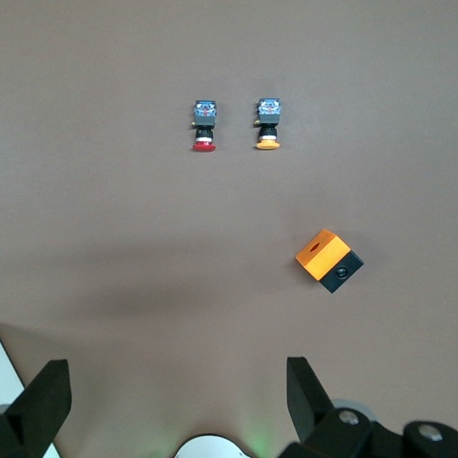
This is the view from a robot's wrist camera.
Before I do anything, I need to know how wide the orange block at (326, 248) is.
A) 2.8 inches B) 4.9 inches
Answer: A) 2.8 inches
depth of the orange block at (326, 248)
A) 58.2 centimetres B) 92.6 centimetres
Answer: A) 58.2 centimetres
